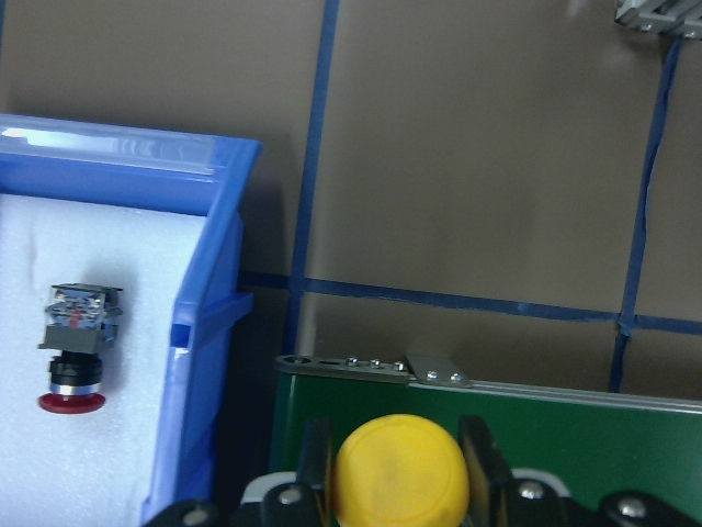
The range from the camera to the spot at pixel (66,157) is 12 inches.
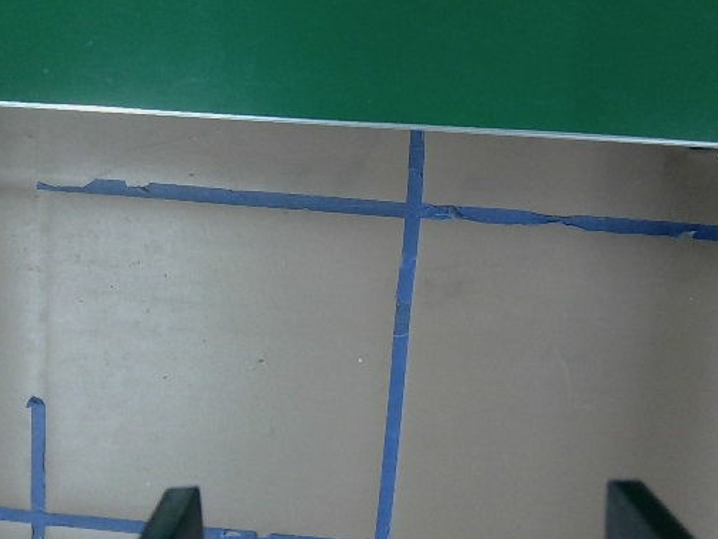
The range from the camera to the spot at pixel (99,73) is 14 inches.
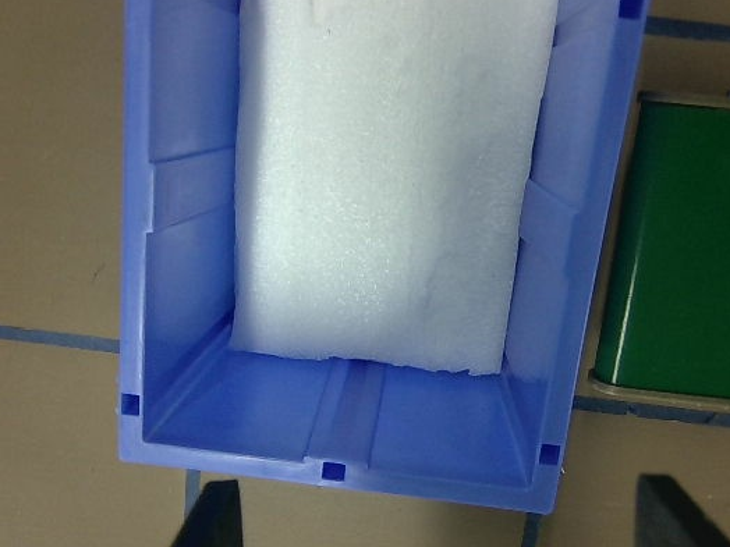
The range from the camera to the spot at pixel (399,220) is 15 inches.
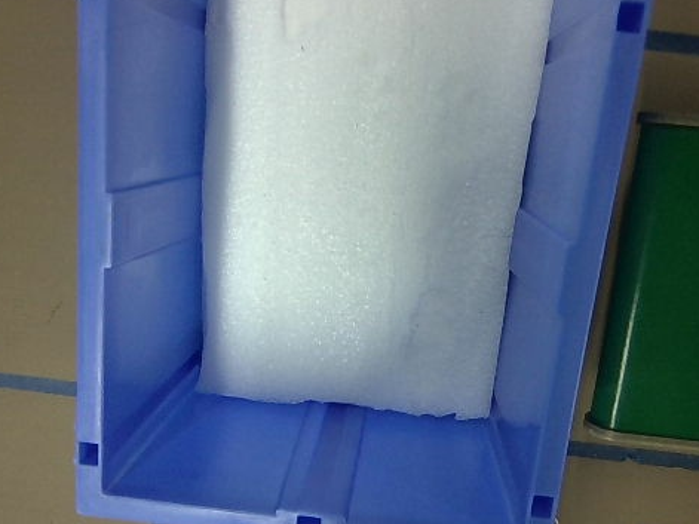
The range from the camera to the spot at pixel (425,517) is 12 inches.
